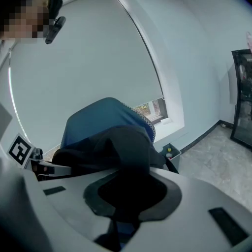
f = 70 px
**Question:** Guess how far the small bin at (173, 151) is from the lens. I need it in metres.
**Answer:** 0.536 metres

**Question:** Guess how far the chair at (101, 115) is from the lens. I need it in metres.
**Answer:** 0.305 metres

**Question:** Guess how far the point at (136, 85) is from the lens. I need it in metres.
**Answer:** 0.589 metres

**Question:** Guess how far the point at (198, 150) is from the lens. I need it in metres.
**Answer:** 0.571 metres

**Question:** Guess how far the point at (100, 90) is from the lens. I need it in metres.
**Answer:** 0.570 metres

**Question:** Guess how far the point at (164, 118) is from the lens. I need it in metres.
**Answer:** 0.777 metres

